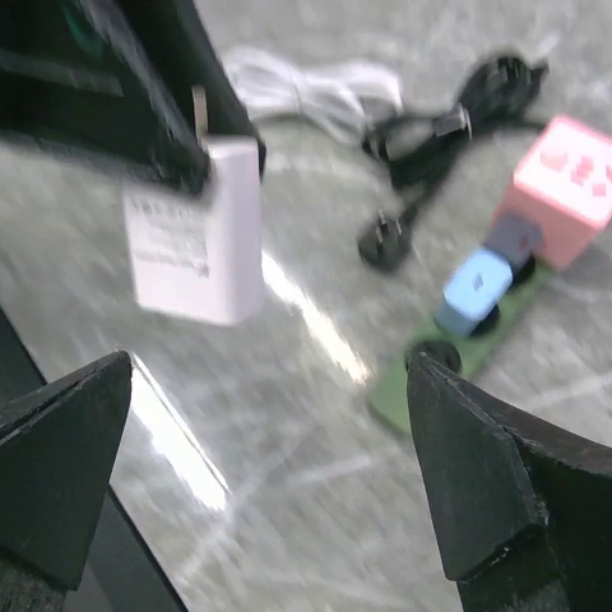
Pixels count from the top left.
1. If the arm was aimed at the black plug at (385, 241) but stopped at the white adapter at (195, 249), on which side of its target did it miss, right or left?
left
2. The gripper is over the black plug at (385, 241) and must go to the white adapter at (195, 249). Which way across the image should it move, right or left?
left
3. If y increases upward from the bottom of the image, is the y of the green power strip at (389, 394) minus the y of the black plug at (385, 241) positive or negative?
negative
